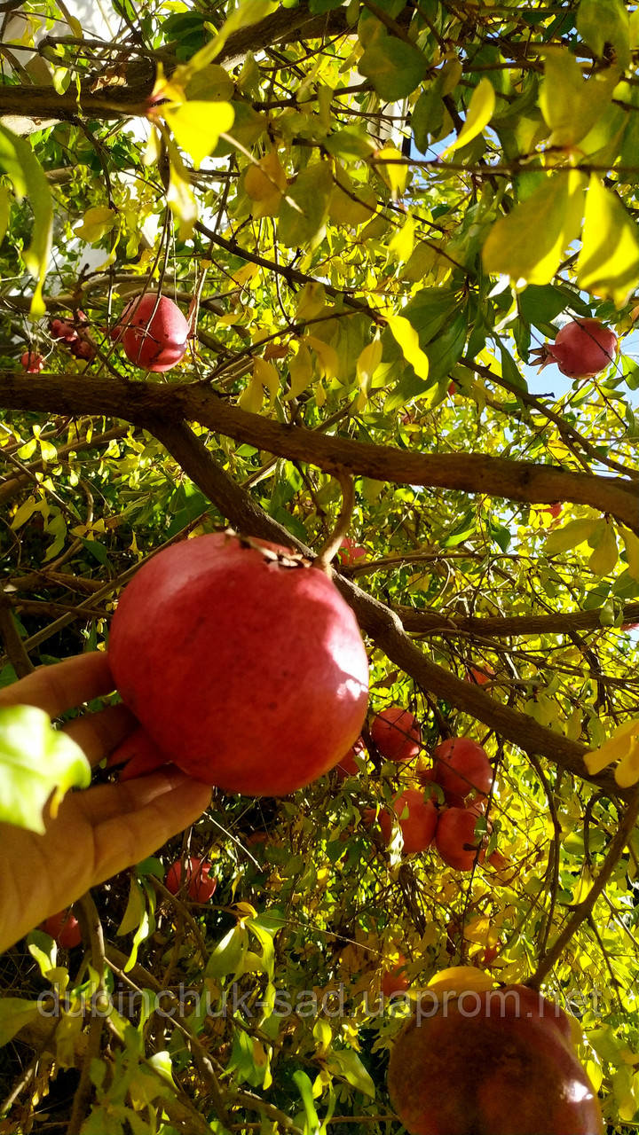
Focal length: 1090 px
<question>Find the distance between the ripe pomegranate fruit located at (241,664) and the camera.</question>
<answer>39.5 cm.</answer>
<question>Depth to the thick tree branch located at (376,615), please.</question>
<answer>59.9 cm.</answer>
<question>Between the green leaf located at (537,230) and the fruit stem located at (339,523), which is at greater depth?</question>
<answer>The fruit stem.</answer>
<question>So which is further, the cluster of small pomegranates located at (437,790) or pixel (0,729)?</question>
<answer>The cluster of small pomegranates located at (437,790).</answer>
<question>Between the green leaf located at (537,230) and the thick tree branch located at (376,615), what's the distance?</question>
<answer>29.5 cm.</answer>
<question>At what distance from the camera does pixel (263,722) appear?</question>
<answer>39.5 cm.</answer>
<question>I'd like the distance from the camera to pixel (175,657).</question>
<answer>40.0 cm.</answer>
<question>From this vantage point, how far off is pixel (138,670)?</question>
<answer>41.1 cm.</answer>
